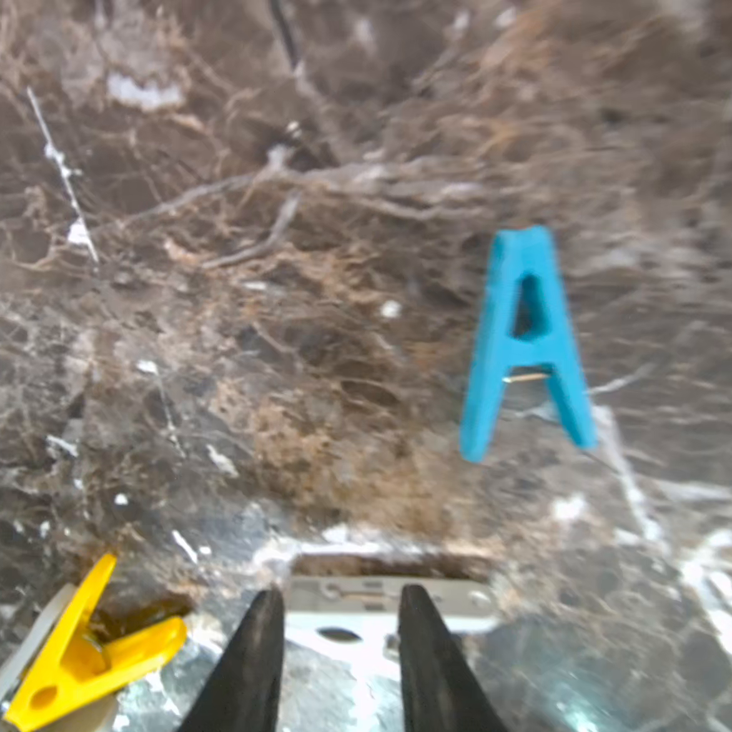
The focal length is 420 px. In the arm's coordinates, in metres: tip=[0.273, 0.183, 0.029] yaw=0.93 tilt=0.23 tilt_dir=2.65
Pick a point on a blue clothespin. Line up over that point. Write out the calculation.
Blue clothespin: pixel (527, 345)
Where the gripper would land: (344, 550)
Offset right in the picture ≈ 0.040 m
Offset up in the picture ≈ 0.055 m
Picture right, in the arm's axes = (cos(yaw), sin(yaw)) = (cos(0.93), sin(0.93)) = (0.598, 0.802)
Picture up, in the arm's axes = (-sin(yaw), cos(yaw)) = (-0.802, 0.598)
Move = offset right × picture right + offset up × picture up = 0.040 × (0.598, 0.802) + 0.055 × (-0.802, 0.598) = (-0.020, 0.065) m
Target = tip + move = (0.273, 0.183) + (-0.020, 0.065) = (0.253, 0.248) m
Length of the move = √((-0.020)² + 0.065²) = 0.068 m
Lined up to begin with (within 0.02 m)? 0.068 ≥ 0.02, so no
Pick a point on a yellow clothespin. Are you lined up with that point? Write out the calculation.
Yellow clothespin: pixel (92, 649)
Where the gripper would land: (344, 550)
Offset right in the picture ≈ -0.071 m
Offset up in the picture ≈ -0.028 m
Picture right, in the arm's axes = (cos(yaw), sin(yaw)) = (cos(0.93), sin(0.93)) = (0.598, 0.802)
Picture up, in the arm's axes = (-sin(yaw), cos(yaw)) = (-0.802, 0.598)
Move = offset right × picture right + offset up × picture up = -0.071 × (0.598, 0.802) + (-0.028) × (-0.802, 0.598) = (-0.020, -0.074) m
Target = tip + move = (0.273, 0.183) + (-0.020, -0.074) = (0.253, 0.109) m
Length of the move = √((-0.020)² + (-0.074)²) = 0.077 m
Lined up (within 0.02 m)? 0.077 ≥ 0.02, so no
